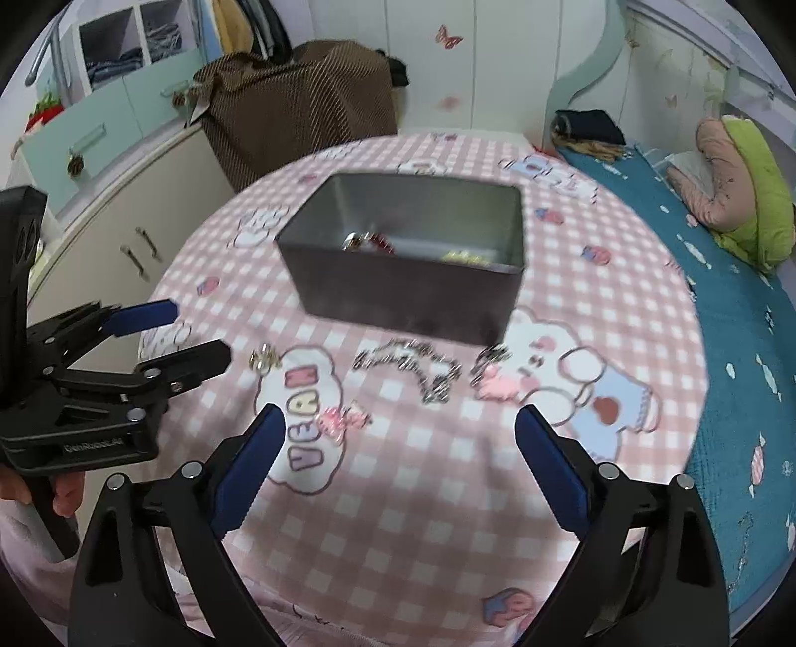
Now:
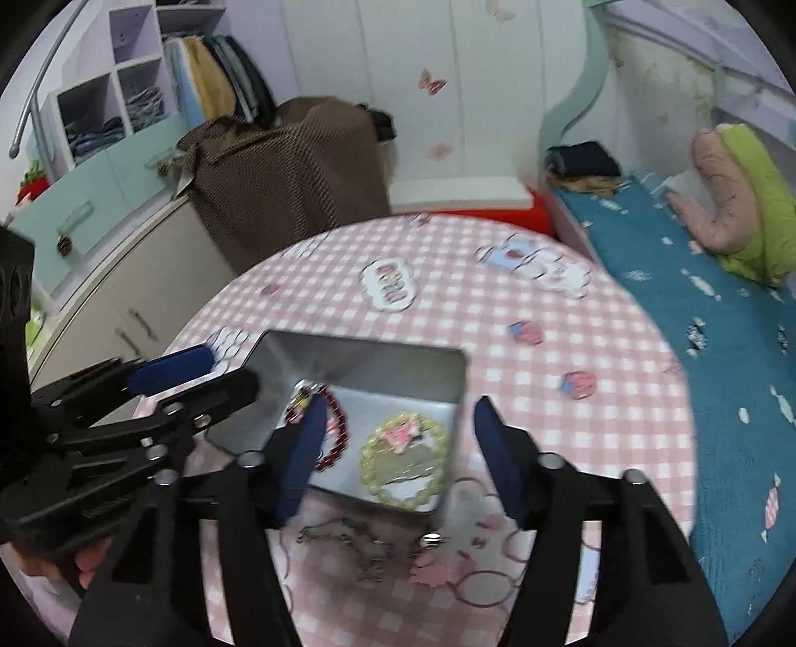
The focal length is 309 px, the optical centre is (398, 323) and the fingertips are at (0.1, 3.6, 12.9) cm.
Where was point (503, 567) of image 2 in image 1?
[562, 385]
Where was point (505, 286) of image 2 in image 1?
[527, 185]
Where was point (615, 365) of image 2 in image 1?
[625, 249]
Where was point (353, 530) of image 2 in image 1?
[414, 351]
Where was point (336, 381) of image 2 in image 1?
[388, 230]
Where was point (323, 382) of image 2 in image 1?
[374, 233]
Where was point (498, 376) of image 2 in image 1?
[531, 239]
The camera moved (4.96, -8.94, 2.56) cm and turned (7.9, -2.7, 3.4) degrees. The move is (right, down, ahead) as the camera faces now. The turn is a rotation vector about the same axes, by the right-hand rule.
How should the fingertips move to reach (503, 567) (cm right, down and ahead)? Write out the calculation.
Same point in image 1: (562, 385)
Lens distortion: too large to triangulate
Depth ≈ 13.1 cm
Right of the camera ≈ 6.2 cm
Down from the camera ≈ 14.4 cm
Offset = (right, down, depth) − fingertips = (6.2, 14.4, 13.1) − (0.1, 3.6, 12.9) = (6.1, 10.8, 0.2) cm
Between the fingers? no
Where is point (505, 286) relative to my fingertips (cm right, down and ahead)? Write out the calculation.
Same point in image 1: (527, 185)
Lens distortion: too large to triangulate
Depth ≈ 30.2 cm
Right of the camera ≈ 11.0 cm
Down from the camera ≈ -3.8 cm
Offset = (right, down, depth) − fingertips = (11.0, -3.8, 30.2) − (0.1, 3.6, 12.9) = (10.9, -7.4, 17.3) cm
Between the fingers? no
